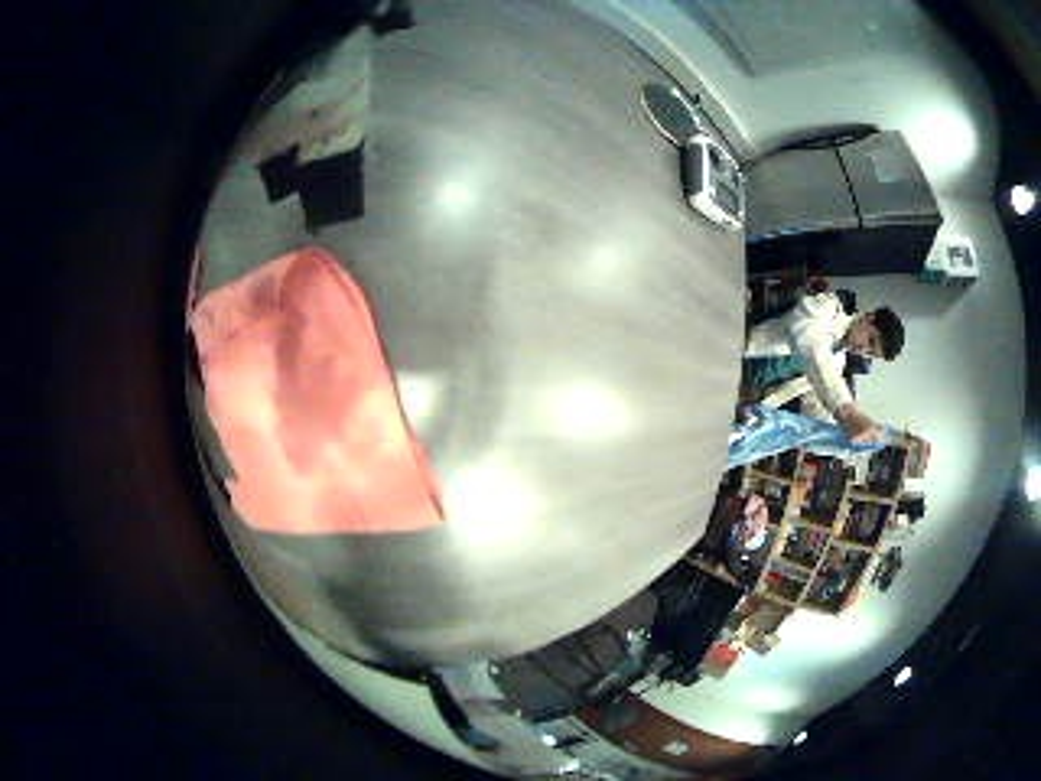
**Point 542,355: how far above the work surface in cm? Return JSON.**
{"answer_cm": 0.0}

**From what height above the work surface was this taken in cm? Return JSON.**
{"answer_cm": 21.6}

